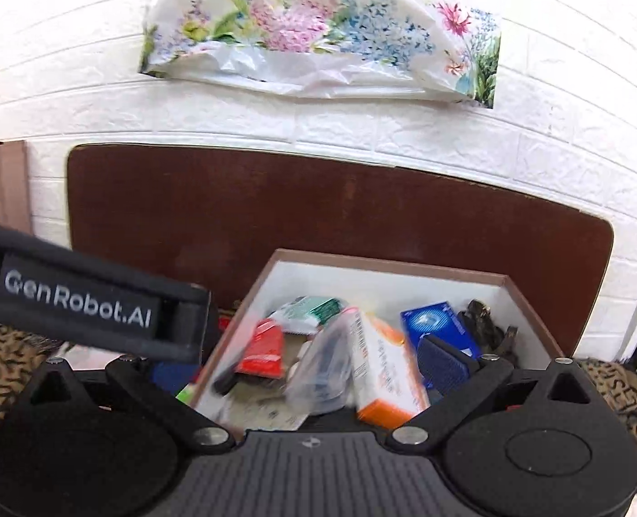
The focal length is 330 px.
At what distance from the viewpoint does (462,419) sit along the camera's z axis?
61 mm

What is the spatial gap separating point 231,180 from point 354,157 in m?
0.153

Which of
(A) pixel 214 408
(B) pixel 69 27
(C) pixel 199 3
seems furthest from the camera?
(B) pixel 69 27

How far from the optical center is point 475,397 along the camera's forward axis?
0.069 meters

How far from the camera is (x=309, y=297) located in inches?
15.39

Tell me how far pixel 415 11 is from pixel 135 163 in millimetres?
394

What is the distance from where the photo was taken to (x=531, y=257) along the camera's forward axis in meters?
0.386

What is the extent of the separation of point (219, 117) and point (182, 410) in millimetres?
406

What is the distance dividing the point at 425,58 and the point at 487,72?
0.080 metres

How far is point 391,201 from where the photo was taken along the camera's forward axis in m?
0.386

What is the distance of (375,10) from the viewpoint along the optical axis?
0.289 metres

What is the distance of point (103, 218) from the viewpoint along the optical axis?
1.428 ft

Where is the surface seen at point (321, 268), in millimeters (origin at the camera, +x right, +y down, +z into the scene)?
(4, 12, 406)

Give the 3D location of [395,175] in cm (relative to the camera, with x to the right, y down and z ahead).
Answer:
(8.8, -9.5, 37.6)

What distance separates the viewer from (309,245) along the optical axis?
1.359 ft

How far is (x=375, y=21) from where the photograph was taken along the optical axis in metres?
0.302

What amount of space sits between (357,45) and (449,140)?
0.163 meters

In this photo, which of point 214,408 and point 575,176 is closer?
point 214,408

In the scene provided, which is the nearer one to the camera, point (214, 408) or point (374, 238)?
point (214, 408)

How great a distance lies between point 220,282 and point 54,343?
23.8cm

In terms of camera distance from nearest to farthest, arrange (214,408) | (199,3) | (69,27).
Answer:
(214,408)
(199,3)
(69,27)

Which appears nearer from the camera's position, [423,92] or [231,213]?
[423,92]

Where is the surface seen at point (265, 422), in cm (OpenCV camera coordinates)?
(-4.0, 12.5, 23.5)
